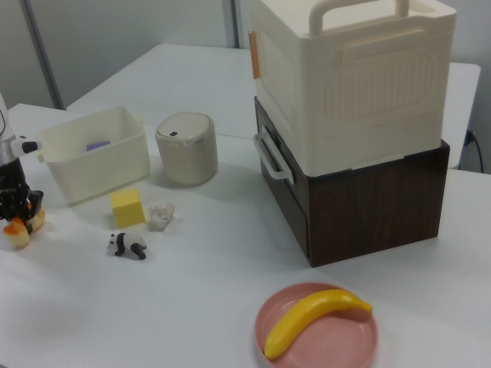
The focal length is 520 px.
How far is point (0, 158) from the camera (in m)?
1.06
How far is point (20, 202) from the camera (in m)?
1.12
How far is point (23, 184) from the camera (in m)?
1.11
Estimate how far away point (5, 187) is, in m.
1.08
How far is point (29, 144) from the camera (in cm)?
109.5
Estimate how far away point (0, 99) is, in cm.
104.6
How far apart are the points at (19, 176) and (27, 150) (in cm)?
6.0
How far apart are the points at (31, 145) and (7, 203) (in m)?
0.14
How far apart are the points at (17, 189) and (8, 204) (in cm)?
4.7
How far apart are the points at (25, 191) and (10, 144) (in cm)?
11.0
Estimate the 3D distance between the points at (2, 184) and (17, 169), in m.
0.04
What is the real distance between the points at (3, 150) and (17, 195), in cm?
11.2
